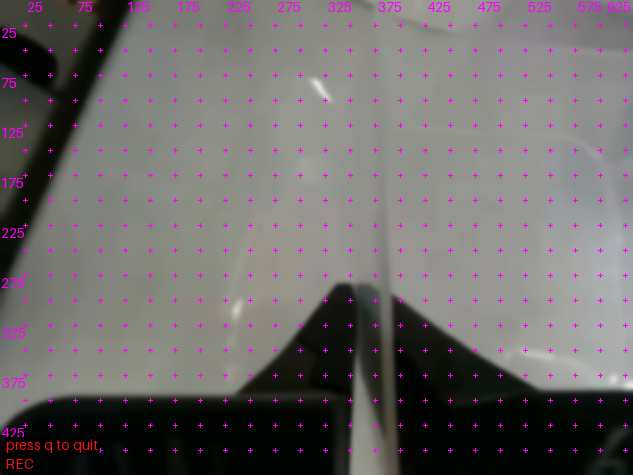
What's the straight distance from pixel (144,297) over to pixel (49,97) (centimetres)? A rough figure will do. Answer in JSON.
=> {"estimate_cm": 14}
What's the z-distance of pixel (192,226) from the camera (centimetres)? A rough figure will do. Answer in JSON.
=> {"estimate_cm": 27}
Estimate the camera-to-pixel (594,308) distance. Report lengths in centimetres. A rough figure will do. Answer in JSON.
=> {"estimate_cm": 29}
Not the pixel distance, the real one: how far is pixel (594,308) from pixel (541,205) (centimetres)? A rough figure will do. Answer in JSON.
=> {"estimate_cm": 8}
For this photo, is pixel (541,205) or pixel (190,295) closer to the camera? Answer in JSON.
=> {"estimate": "pixel (190,295)"}
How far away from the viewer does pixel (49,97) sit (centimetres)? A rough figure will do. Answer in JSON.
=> {"estimate_cm": 27}
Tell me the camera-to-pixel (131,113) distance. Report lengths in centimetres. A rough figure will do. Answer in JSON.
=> {"estimate_cm": 27}
